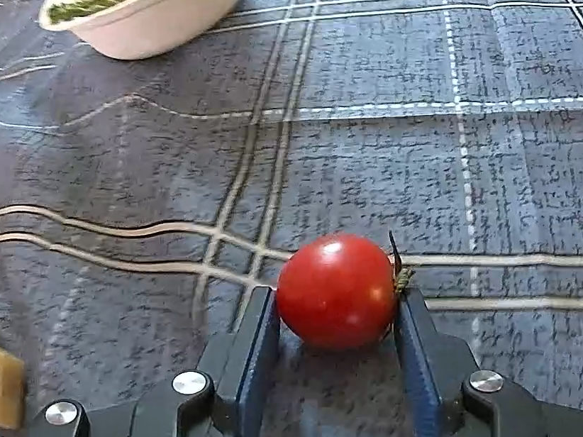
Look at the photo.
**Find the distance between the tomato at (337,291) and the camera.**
4.2 inches.

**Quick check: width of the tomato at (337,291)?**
1.2 inches.

